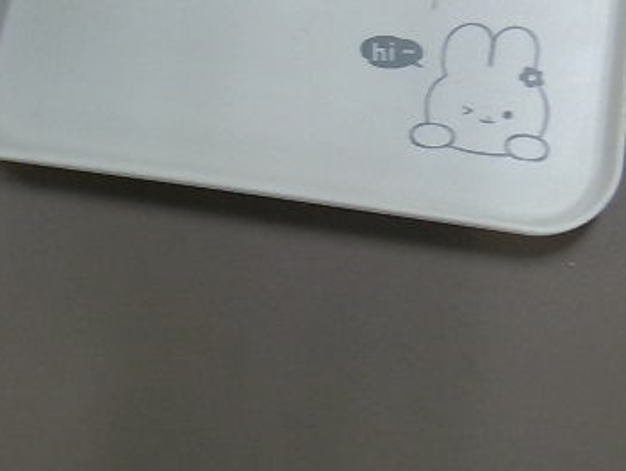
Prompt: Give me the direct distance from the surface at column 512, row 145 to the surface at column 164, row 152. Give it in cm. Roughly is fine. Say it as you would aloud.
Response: sixteen centimetres

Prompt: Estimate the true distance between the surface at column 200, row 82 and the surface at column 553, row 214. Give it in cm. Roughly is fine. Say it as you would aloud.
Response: seventeen centimetres

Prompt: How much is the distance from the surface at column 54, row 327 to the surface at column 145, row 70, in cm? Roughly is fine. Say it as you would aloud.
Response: thirteen centimetres

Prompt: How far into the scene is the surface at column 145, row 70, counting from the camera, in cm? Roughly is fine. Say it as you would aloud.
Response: thirty-nine centimetres

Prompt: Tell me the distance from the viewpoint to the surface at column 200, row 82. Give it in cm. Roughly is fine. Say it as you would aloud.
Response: thirty-nine centimetres

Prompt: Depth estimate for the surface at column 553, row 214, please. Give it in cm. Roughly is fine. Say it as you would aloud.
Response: thirty-five centimetres

